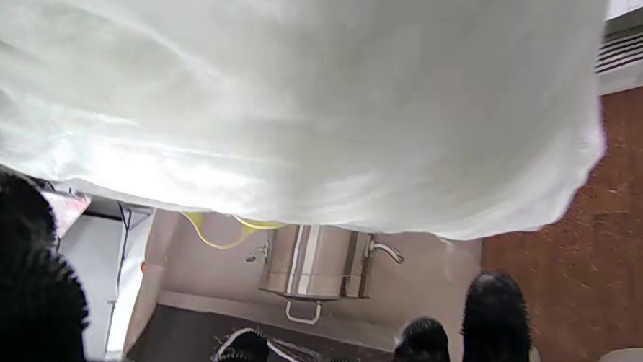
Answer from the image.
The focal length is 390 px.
**Work out which of the spot at (641,5) and the spot at (182,223) is closer to the camera. Answer in a sentence.**
Measured from the camera, the closer of the spot at (641,5) and the spot at (182,223) is the spot at (641,5).

**Would you say the spot at (596,183) lies more than 0.6 m from where the camera is? Yes or no?**
no

**From the camera, how far is the spot at (257,253)? Report lengths in meters. Tell me briefly.**
The spot at (257,253) sits 0.766 m from the camera.

**What's the distance from my viewpoint to the spot at (425,264)? Report lengths in meters. Answer in a sentence.**
The spot at (425,264) has a depth from the camera of 0.492 m.

**Order the spot at (561,249) and the spot at (442,244) by distance to the camera: which is closest? Answer in a sentence.**
Of the two, the spot at (561,249) and the spot at (442,244), the one nearest the camera is the spot at (561,249).

**How far is the spot at (442,244) located from the spot at (596,183)? Report lengths in meters. Answer in a sentence.**
The direct distance between the spot at (442,244) and the spot at (596,183) works out to 0.162 m.

